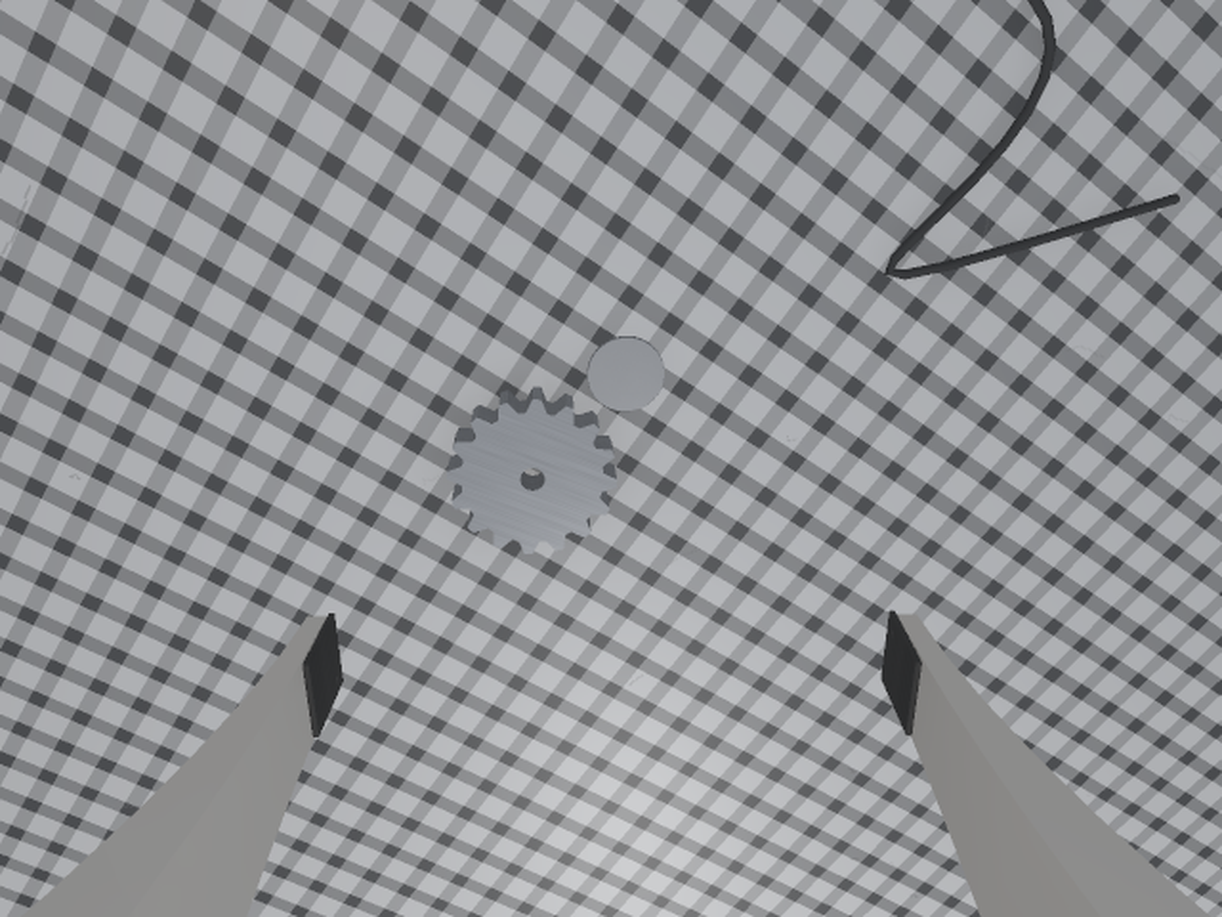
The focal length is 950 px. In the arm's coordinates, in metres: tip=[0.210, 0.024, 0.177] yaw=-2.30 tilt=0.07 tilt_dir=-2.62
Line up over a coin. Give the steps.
Coin: at (625, 373)
Spot straight below the gripper: (578, 363)
Gap right in the image ≈ 0.014 m
Gap up in the image ≈ -0.002 m
Image right, in the arm's axes = (cos(yaw), sin(yaw)) = (cos(-2.30), sin(-2.30)) = (-0.666, -0.746)
Image up, in the arm's axes = (-sin(yaw), cos(yaw)) = (0.746, -0.666)
Move = gap right * image right + gap up * image up = 0.014 * (-0.666, -0.746) + (-0.002) * (0.746, -0.666) = (-0.011, -0.009) m
New position = tip + move = (0.210, 0.024) + (-0.011, -0.009) = (0.199, 0.015) m
Distance to move = sqrt((-0.011)^2 + (-0.009)^2) = 0.014 m
Lined up already (within 0.02 m)? 0.014 < 0.02, so yes
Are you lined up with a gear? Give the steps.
Gear: at (524, 447)
Spot straight below the gripper: (578, 363)
Gap right in the image ≈ -0.018 m
Gap up in the image ≈ -0.022 m
Image right, in the arm's axes = (cos(yaw), sin(yaw)) = (cos(-2.30), sin(-2.30)) = (-0.666, -0.746)
Image up, in the arm's axes = (-sin(yaw), cos(yaw)) = (0.746, -0.666)
Move = gap right * image right + gap up * image up = -0.018 * (-0.666, -0.746) + (-0.022) * (0.746, -0.666) = (-0.004, 0.028) m
New position = tip + move = (0.210, 0.024) + (-0.004, 0.028) = (0.206, 0.052) m
Distance to move = sqrt((-0.004)^2 + 0.028^2) = 0.028 m
Lined up (within 0.02 m)? 0.028 >= 0.02, so no
